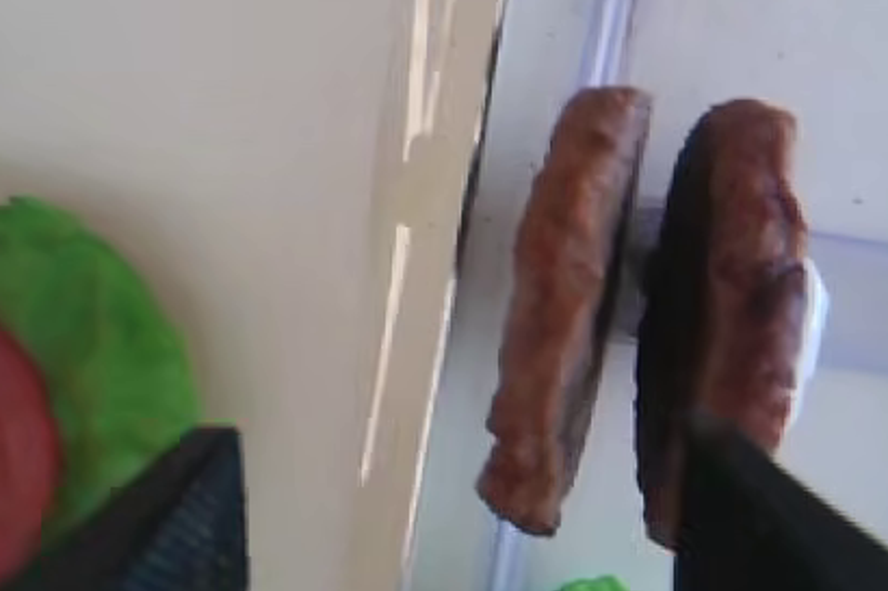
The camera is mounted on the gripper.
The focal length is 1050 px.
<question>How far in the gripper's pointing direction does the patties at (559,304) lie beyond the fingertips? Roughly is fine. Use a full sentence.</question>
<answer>The remaining forward travel before the fingers are even with the patties at (559,304) is 58 mm.</answer>
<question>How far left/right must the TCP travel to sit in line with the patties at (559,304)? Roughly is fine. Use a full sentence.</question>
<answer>Seen from the wrist camera, the patties at (559,304) is offset from the fingertips by 17 mm to the right.</answer>
